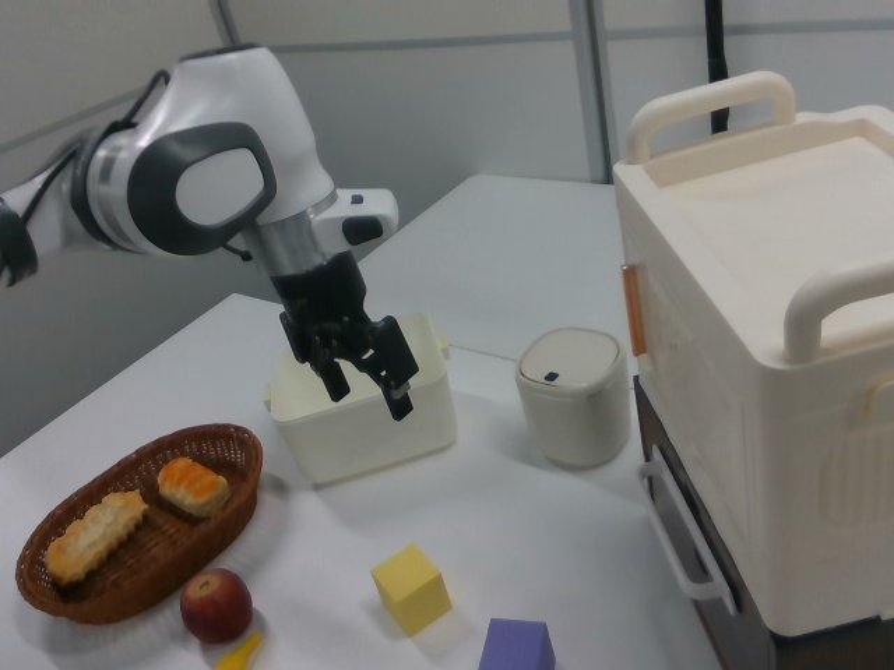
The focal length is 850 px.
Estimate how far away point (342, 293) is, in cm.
72.9
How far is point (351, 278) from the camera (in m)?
0.735
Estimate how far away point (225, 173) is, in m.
0.613
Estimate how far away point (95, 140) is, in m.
0.661
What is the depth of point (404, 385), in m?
0.769
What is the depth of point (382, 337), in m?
0.725
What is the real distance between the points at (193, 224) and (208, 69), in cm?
11.8
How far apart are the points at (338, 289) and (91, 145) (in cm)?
22.3
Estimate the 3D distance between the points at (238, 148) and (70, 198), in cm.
14.8
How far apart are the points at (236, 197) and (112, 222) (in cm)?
9.5
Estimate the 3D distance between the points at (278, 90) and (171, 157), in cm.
10.8
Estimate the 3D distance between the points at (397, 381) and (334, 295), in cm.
9.3
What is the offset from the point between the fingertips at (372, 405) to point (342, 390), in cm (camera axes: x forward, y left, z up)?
2.8, 3.2, 1.3
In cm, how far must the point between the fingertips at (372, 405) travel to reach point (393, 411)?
5.0
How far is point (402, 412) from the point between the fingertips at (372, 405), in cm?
5.6
